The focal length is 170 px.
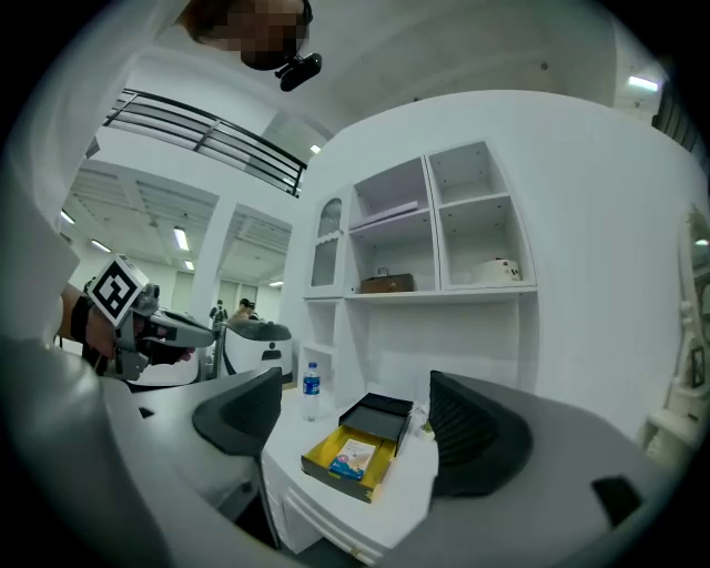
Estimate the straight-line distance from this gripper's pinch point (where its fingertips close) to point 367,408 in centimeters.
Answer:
63.2

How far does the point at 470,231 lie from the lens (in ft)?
2.15

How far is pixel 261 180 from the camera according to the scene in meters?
1.87

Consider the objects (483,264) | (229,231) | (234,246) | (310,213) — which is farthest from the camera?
(234,246)

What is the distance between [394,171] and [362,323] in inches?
31.62

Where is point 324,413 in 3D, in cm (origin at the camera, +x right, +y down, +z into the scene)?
(-13.2, 54.1, 59.4)

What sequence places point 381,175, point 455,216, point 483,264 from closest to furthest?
point 483,264, point 455,216, point 381,175

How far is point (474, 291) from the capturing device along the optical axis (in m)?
0.44

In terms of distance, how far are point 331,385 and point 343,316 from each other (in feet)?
1.61

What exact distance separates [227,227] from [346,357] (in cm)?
191.2

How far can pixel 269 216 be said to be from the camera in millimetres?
1980

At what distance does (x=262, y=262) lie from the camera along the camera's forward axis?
146.44 inches

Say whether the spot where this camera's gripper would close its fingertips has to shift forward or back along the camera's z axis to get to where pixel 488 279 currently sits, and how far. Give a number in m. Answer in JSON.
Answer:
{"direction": "forward", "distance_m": 0.361}

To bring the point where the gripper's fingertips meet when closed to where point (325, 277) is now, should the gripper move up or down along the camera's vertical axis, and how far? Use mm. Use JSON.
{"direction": "up", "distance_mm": 86}

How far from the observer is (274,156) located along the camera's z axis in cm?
223.0

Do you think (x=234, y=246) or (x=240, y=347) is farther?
(x=234, y=246)

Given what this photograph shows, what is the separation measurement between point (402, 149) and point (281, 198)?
68.58 inches

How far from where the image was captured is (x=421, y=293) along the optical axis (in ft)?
1.77

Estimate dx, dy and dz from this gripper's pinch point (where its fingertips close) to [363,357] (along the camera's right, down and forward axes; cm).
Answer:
(4.5, 32.7, 71.7)

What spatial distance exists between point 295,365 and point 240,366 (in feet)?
1.83

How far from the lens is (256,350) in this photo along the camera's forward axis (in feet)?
3.46

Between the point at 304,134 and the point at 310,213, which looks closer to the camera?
the point at 310,213

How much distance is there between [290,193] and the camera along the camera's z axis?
2413 mm

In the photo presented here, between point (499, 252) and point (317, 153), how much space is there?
2.94 m

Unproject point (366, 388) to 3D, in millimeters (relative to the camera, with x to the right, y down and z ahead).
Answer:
(58, 569, 824)

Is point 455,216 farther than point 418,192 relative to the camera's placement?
No

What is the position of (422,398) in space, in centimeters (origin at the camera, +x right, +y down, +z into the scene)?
(29.5, 51.1, 63.3)
